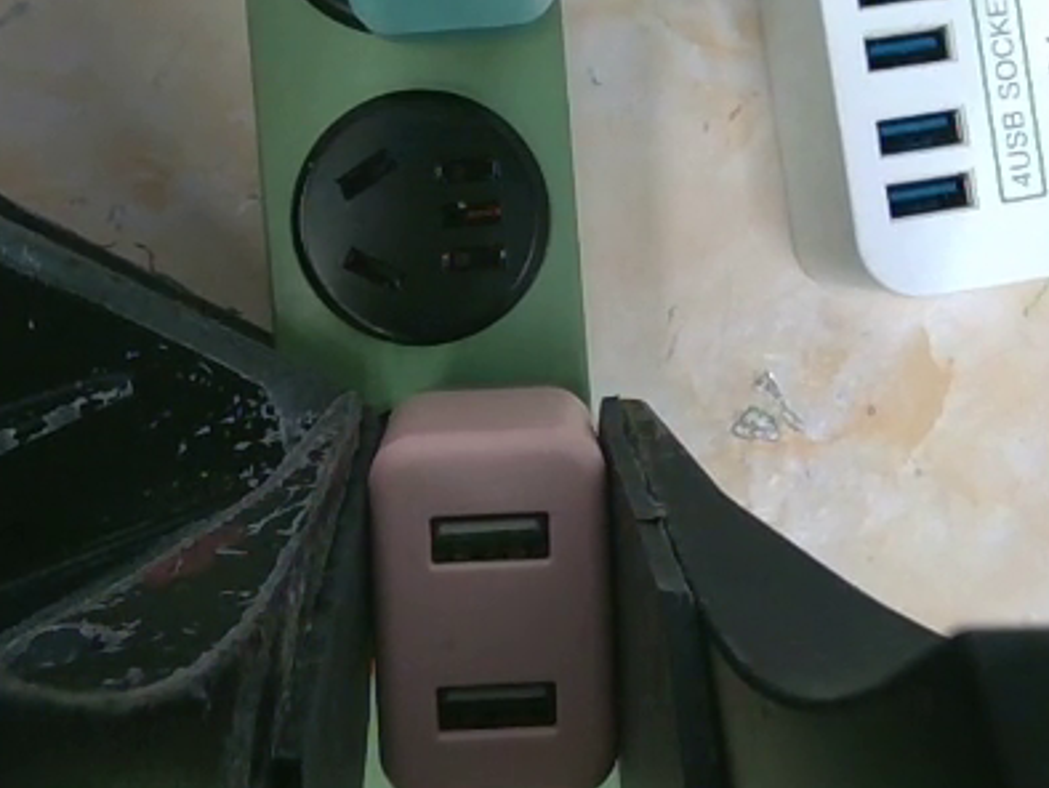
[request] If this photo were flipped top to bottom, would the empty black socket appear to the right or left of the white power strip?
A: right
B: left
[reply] B
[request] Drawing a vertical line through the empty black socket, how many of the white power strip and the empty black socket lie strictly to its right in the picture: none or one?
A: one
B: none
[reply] A
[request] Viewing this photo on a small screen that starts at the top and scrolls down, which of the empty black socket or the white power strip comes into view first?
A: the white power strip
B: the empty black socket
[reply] A
